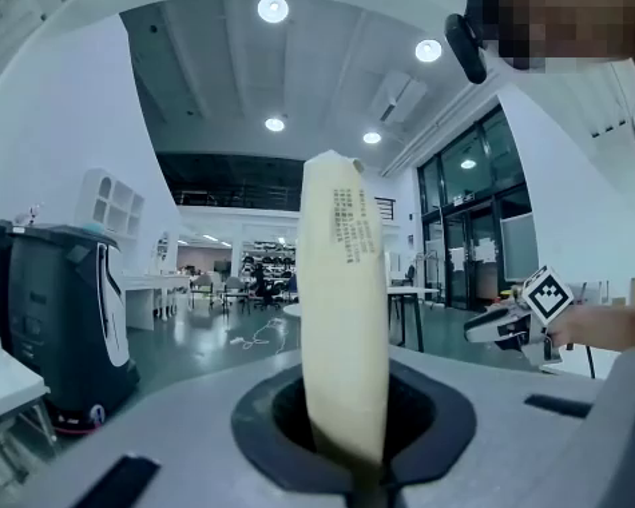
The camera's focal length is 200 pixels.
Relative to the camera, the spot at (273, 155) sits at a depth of 640.2 cm.
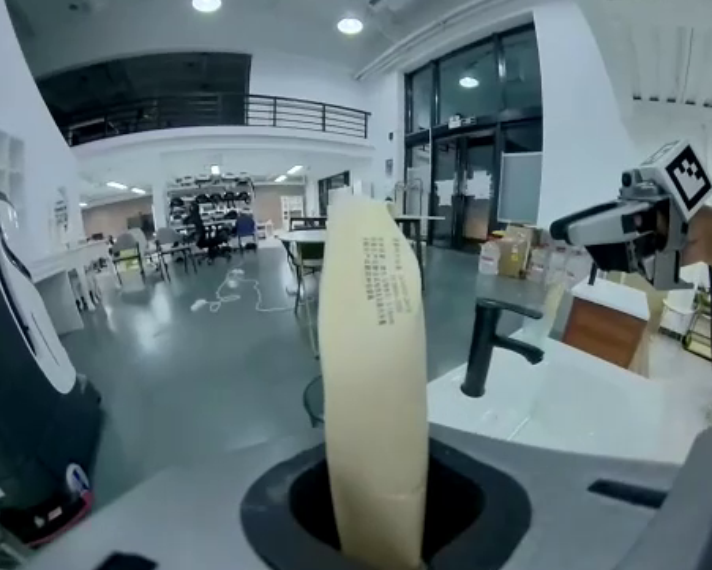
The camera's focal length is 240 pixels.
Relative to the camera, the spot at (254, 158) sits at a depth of 564.6 cm.
